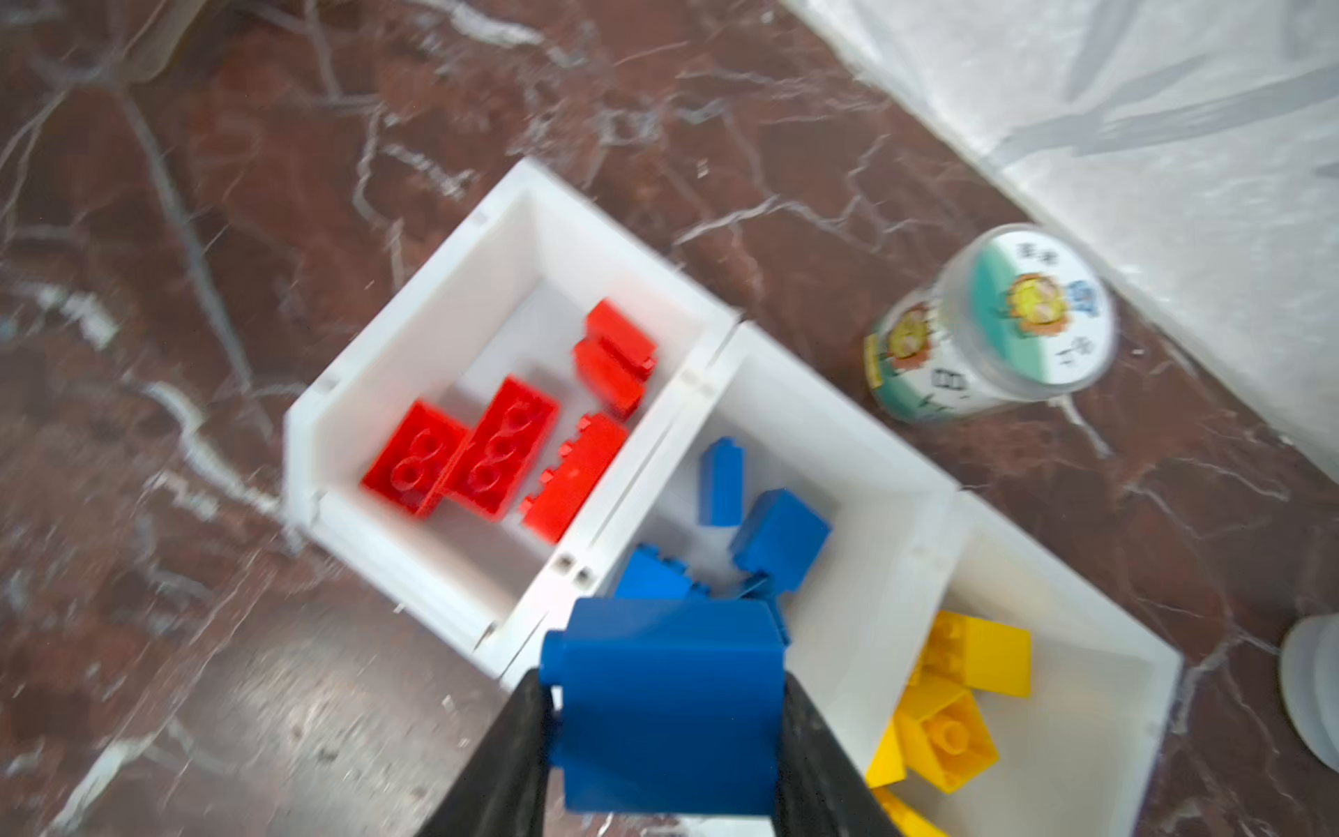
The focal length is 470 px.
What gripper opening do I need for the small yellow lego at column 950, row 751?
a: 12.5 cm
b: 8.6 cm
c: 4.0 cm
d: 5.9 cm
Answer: c: 4.0 cm
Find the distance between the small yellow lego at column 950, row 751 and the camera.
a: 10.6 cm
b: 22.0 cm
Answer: b: 22.0 cm
